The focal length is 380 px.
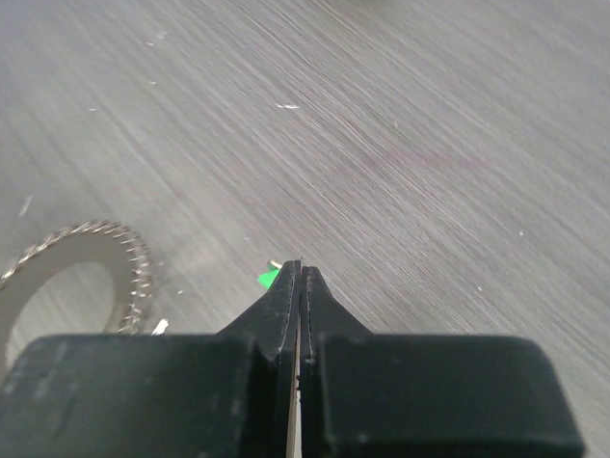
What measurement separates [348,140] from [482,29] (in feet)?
0.638

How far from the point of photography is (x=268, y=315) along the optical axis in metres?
0.091

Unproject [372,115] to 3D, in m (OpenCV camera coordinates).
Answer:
(0.069, -0.116, 0.383)

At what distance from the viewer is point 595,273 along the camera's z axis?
0.316 metres

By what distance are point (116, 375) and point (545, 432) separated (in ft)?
0.116

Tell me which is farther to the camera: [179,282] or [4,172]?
[4,172]

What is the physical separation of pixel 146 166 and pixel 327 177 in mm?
188

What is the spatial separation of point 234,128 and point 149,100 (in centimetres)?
10.7

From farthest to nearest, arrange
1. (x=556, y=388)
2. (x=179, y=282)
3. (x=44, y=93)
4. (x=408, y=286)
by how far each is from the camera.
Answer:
(x=44, y=93)
(x=179, y=282)
(x=408, y=286)
(x=556, y=388)

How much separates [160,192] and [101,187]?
65 mm

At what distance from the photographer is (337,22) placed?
421 mm

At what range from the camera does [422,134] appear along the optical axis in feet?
1.215

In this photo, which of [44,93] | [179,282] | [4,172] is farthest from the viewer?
[44,93]

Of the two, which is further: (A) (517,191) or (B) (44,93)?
(B) (44,93)

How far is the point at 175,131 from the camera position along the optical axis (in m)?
0.400

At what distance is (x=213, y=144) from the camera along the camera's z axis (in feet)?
1.283

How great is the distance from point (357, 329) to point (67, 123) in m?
0.454

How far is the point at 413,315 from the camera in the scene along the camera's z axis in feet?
1.056

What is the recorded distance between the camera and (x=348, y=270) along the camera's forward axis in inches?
13.35

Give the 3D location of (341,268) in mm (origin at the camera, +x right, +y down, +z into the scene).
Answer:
(33, 35, 340)

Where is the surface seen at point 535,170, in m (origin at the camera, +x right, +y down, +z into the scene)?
(0.215, -0.055, 0.348)

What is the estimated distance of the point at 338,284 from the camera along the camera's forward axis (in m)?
0.336
